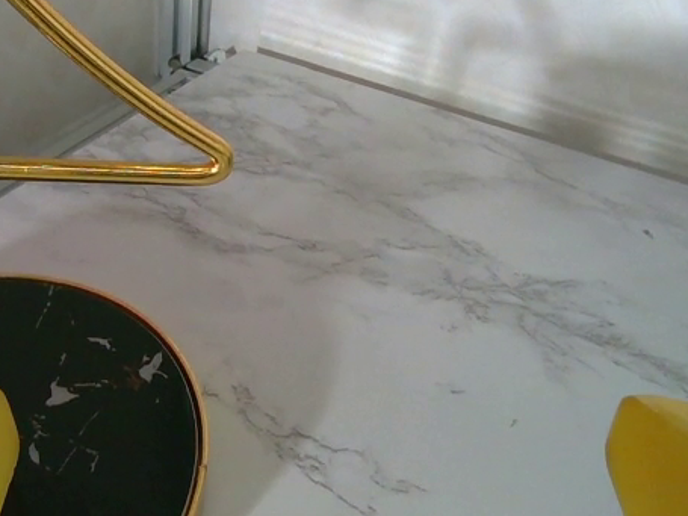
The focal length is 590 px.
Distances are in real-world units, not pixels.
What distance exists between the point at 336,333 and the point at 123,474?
0.114m

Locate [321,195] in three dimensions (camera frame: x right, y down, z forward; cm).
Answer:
(-1.4, -3.6, 34.6)

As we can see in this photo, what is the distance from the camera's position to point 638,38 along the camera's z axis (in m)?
0.423

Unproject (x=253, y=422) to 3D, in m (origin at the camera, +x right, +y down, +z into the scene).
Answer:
(-0.034, 0.061, 0.220)

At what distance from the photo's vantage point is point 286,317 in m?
0.266

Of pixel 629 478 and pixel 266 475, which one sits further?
pixel 266 475

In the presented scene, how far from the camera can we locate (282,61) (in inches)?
19.36

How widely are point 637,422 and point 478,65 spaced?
421 millimetres

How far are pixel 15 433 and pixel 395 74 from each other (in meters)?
0.450

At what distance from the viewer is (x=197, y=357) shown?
238 millimetres

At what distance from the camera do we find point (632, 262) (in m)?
0.353

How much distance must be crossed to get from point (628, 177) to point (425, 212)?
0.181 m

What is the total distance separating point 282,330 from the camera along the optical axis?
0.849 ft

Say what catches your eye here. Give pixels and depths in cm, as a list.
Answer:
- black-and-gold dish (80, 422): 18.3 cm

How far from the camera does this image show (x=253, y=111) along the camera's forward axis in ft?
1.359

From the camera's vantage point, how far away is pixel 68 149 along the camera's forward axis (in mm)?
360

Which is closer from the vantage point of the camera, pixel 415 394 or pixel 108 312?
pixel 108 312

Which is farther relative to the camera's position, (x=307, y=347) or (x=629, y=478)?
(x=307, y=347)
